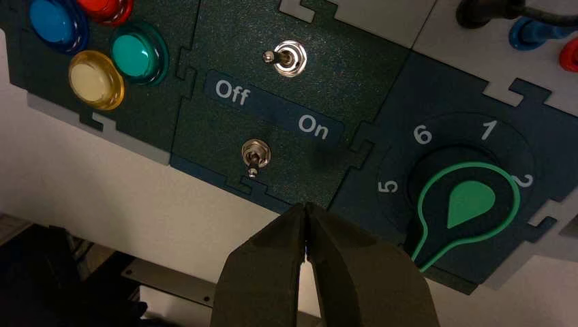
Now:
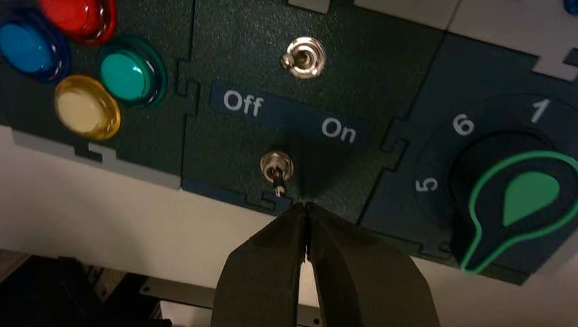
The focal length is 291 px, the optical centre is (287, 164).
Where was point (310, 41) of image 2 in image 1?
[294, 44]
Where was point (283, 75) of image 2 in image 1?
[269, 72]
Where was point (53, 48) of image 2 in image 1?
[75, 24]
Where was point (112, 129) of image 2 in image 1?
[115, 102]
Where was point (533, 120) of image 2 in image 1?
[483, 137]
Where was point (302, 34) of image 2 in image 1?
[289, 38]
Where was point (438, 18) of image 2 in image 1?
[405, 37]
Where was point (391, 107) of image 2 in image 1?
[360, 111]
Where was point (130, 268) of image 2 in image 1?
[114, 244]
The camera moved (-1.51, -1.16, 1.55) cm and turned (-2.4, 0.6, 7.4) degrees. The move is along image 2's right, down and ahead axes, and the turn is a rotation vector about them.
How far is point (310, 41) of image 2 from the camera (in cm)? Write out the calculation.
Match in image 1: (294, 44)
Lens distortion: small
Corrected for the turn = (294, 44) rotated by (2.4, -0.6, -7.4) degrees = (274, 30)
Disparity in x = 274 - 310 = -36 px
Pixels from centre = 274 - 287 = -13 px
Depth = (focal length * move right - pixels from centre * move ahead) / disparity = (291 * (-1.51) - (-13) * 1.55) / (-36) = (-439.41 - (-20.15)) / (-36) = -419.26 / (-36) = 11.6 cm
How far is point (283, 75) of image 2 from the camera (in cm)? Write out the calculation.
Match in image 1: (269, 72)
Lens distortion: small
Corrected for the turn = (269, 72) rotated by (2.4, -0.6, -7.4) degrees = (253, 62)
Disparity in x = 253 - 283 = -30 px
Pixels from centre = 253 - 287 = -34 px
Depth = (focal length * move right - pixels from centre * move ahead) / disparity = (291 * (-1.51) - (-34) * 1.55) / (-30) = (-439.41 - (-52.7)) / (-30) = -386.71 / (-30) = 12.9 cm
